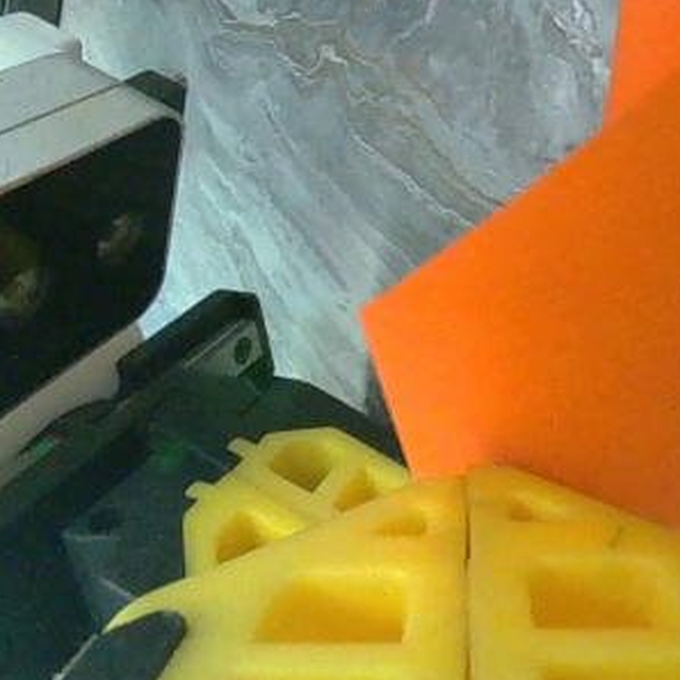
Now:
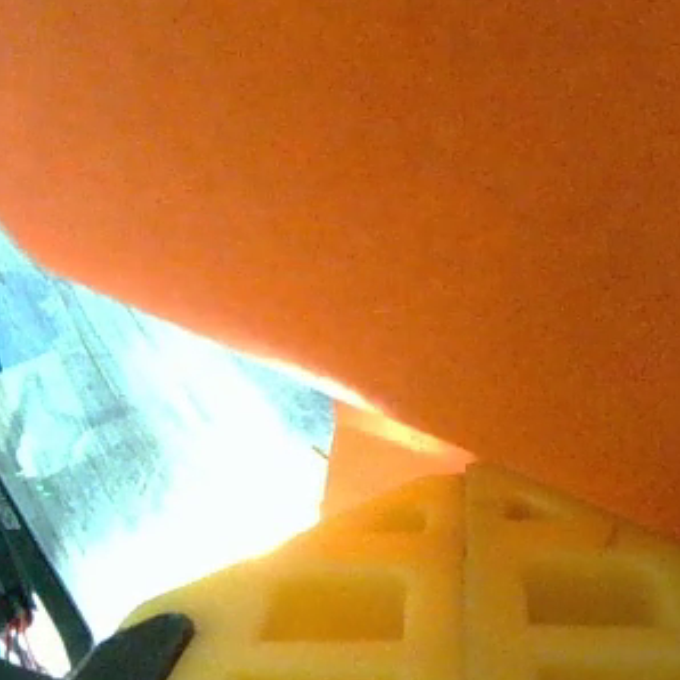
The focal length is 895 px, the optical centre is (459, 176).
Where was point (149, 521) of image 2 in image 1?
hidden
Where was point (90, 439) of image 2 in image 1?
hidden
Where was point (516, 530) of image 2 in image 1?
on the gripper
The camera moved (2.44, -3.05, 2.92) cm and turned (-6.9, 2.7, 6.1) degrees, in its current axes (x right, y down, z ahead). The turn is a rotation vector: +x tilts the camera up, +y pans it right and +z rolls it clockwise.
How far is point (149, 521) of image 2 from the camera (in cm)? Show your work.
Match in image 1: hidden, so can't triangulate
Depth by eye: about 22.1 cm
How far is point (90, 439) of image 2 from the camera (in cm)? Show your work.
Match in image 1: hidden, so can't triangulate
Depth by eye: about 24.8 cm
